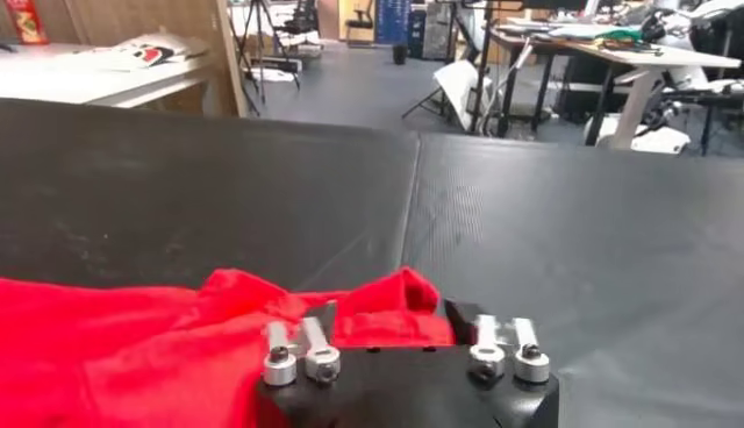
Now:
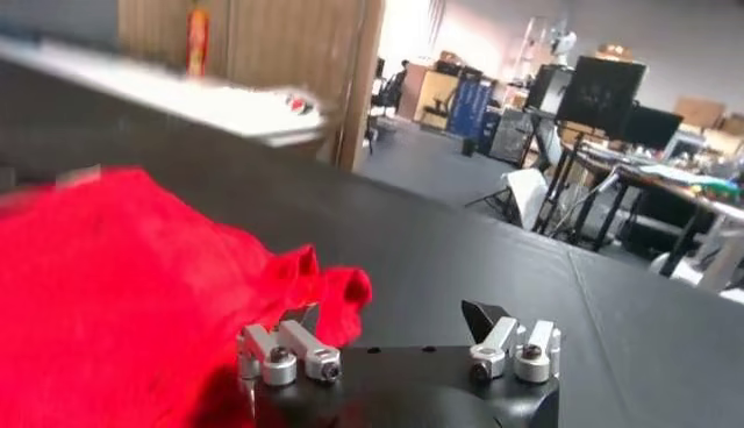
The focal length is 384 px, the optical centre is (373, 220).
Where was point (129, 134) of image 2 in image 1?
out of view
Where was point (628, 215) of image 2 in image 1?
[561, 85]
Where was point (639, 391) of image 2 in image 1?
[428, 265]
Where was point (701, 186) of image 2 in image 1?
[603, 37]
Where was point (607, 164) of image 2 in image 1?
[522, 37]
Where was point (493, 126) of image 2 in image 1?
[420, 25]
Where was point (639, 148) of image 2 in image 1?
[560, 12]
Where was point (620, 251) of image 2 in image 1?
[558, 123]
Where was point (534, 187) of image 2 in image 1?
[467, 79]
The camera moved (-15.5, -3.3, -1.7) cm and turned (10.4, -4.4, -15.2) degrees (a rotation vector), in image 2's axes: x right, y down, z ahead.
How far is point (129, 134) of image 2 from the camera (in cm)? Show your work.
Match in image 1: out of view, so can't triangulate
Depth by eye ~ 55.2 cm
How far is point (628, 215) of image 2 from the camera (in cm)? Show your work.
Match in image 1: (561, 85)
Lens distortion: small
With the camera's turn undone = (561, 85) rotated by (-10.4, 4.4, 15.2) degrees = (612, 212)
Shift in x = 612 - 628 = -16 px
Pixels from centre = 612 - 373 = 239 px
Depth = (focal length * move right - pixels from centre * move ahead) / shift = (384 * (-15.5) - 239 * (-1.7)) / (-16) = (-5952 - (-406.3)) / (-16) = -5545.7 / (-16) = 346.6 cm
